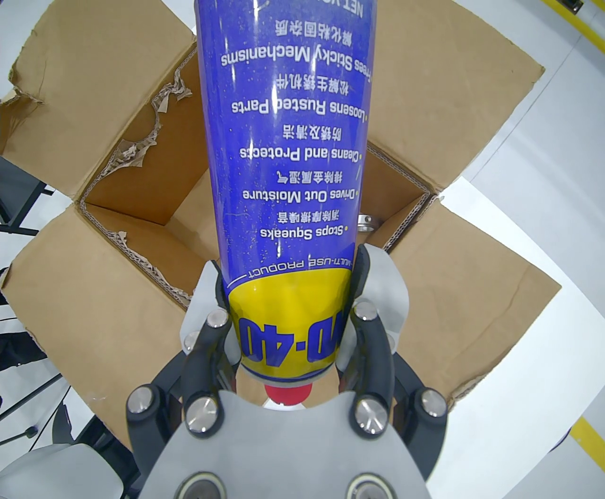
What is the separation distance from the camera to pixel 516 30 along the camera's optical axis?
0.98 meters

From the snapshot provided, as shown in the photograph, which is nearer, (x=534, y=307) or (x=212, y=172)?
(x=212, y=172)

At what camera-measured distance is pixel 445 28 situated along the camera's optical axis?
0.17 m

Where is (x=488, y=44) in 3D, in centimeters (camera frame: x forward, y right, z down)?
(16.0, 15.1, -16.2)

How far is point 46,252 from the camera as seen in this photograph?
223mm

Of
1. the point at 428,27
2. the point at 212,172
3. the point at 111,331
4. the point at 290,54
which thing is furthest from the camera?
the point at 111,331

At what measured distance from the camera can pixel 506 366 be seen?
0.34m

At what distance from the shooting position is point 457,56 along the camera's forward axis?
0.17m

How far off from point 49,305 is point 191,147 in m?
0.25

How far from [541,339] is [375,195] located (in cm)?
36.2

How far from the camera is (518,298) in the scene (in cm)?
17.8

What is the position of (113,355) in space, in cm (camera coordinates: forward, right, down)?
(20.9, -17.4, 10.1)

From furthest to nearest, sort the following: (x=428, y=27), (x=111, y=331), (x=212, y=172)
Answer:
1. (x=111, y=331)
2. (x=428, y=27)
3. (x=212, y=172)

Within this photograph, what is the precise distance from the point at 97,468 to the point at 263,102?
67.1cm

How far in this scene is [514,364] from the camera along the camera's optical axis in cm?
33.7

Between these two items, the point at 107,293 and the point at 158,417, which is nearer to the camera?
the point at 158,417

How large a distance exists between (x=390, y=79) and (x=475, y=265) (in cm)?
17.5

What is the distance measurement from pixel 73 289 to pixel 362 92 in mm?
299

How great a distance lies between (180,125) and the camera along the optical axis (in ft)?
0.94

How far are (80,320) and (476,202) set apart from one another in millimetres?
539

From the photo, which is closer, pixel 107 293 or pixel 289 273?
pixel 289 273

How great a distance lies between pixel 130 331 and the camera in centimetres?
21.5

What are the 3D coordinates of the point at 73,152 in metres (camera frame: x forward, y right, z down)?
(0.225, -0.236, -0.101)
